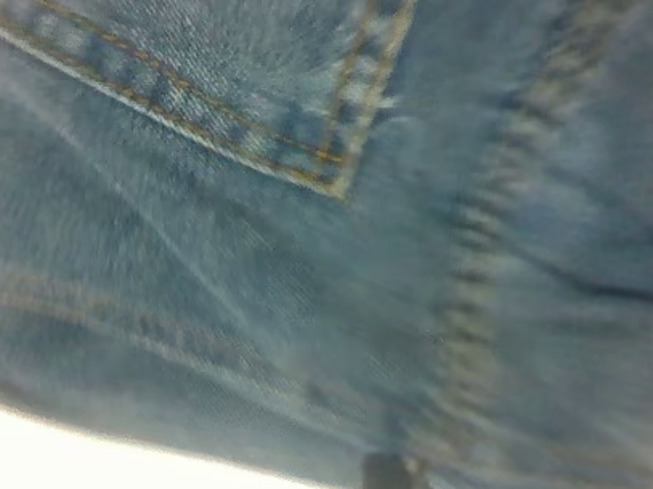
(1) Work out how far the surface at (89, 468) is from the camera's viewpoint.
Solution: 0.266 meters.
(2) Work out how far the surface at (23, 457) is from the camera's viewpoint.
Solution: 0.267 meters.
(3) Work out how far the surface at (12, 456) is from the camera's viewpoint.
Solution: 0.268 meters.
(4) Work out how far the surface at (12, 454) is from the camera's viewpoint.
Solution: 0.267 meters.
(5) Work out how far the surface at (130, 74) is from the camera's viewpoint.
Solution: 0.249 meters.
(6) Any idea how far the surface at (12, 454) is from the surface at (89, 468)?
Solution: 0.022 meters.
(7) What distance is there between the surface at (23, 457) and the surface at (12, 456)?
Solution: 0.003 meters.
